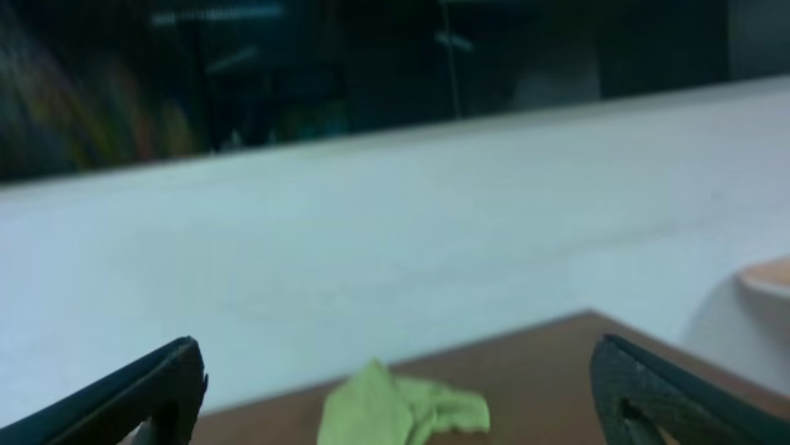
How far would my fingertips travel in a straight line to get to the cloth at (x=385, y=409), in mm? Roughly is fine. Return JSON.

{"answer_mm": 428}

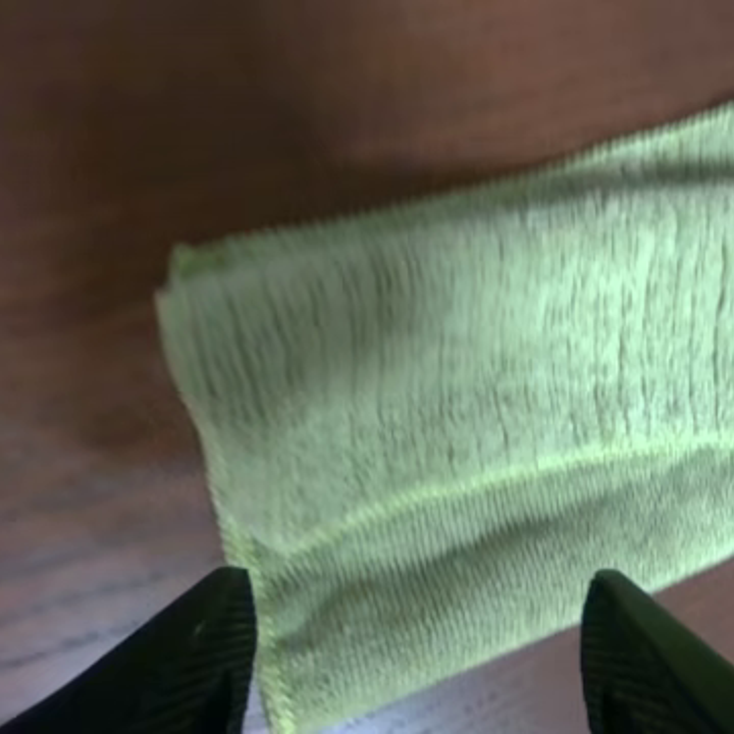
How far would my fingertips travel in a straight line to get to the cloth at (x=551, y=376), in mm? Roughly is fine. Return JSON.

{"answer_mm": 89}

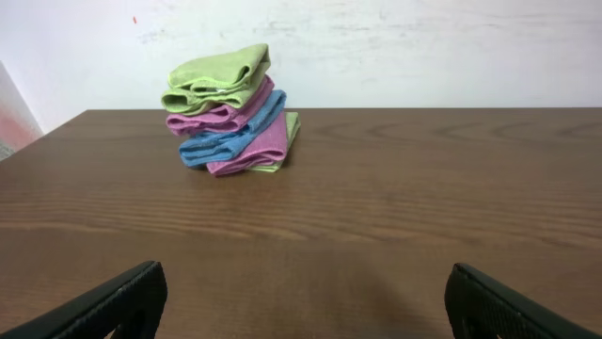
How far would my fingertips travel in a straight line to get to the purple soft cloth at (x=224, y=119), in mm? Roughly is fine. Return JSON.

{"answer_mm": 323}

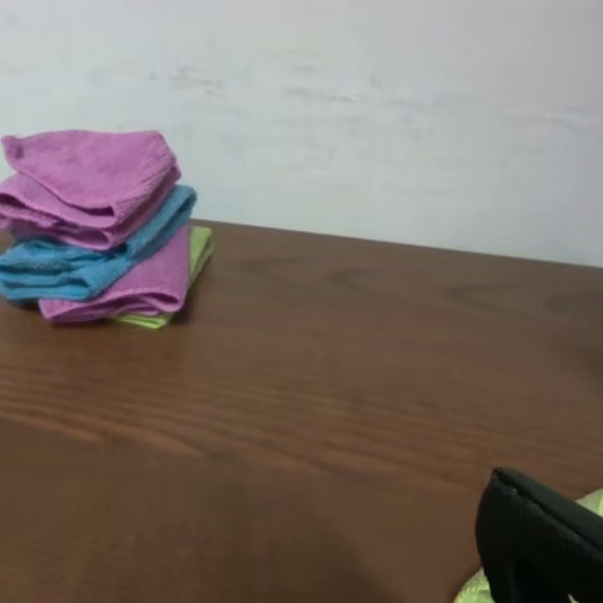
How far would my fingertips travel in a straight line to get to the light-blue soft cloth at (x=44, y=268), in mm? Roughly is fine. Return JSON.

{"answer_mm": 343}

